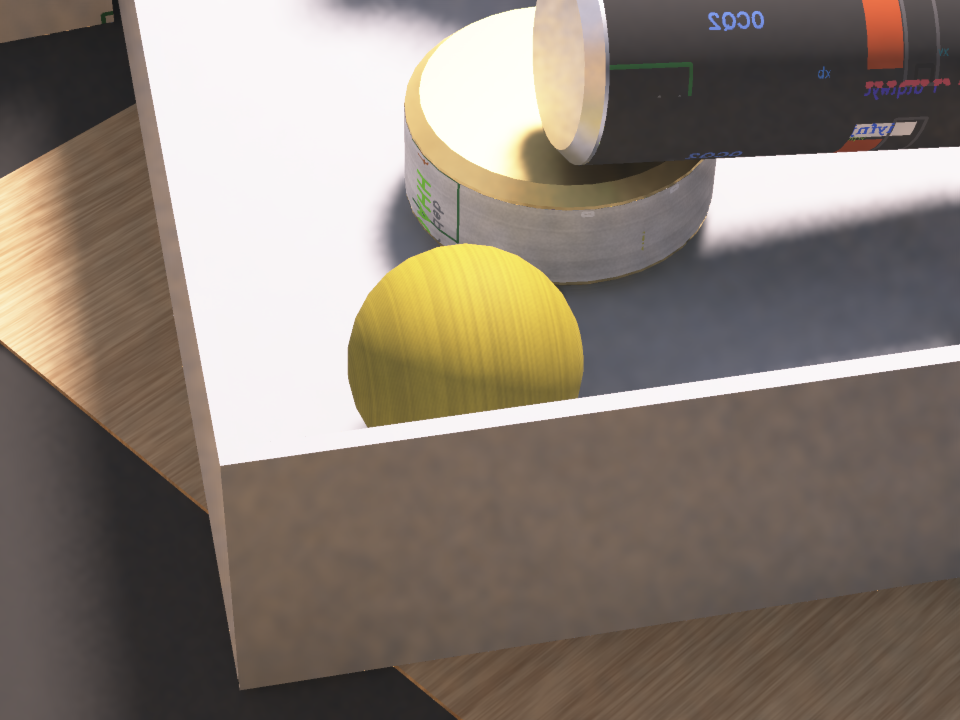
Depth comparison of the ball at pixel (462,338) and pixel (412,43): the farther is pixel (412,43).
The camera is separated from pixel (206,514) by 23 inches.
As for pixel (937,353) and pixel (399,80), the farther away is pixel (399,80).
